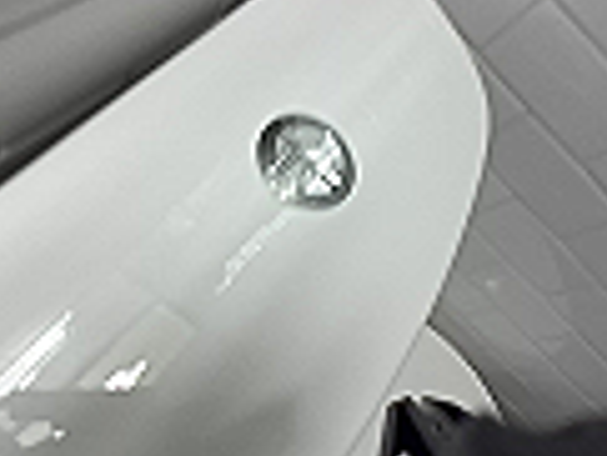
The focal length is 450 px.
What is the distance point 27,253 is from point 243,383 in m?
0.10

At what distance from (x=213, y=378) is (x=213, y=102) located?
5.32 inches

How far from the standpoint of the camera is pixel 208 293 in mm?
202

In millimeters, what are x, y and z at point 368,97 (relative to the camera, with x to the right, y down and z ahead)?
(41, -81, 280)

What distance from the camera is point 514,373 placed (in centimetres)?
69.9

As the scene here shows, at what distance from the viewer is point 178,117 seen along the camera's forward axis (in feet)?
0.73

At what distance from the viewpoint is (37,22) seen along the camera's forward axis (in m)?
0.20

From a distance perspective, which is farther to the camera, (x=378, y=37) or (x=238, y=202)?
(x=378, y=37)

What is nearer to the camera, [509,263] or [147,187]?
[147,187]

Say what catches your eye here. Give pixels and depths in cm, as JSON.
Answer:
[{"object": "shiny button", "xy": [308, 157], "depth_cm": 24.4}]

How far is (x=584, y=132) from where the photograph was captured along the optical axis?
1.300ft

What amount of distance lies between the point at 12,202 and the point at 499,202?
0.46 m

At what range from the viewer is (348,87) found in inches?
10.83

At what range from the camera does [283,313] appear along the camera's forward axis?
0.21 m

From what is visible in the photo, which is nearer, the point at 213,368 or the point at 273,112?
the point at 213,368

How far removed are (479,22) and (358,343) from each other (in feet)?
1.04

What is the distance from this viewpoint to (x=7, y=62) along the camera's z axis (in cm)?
20.0

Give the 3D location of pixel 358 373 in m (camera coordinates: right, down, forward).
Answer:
(0.027, 0.072, 0.219)
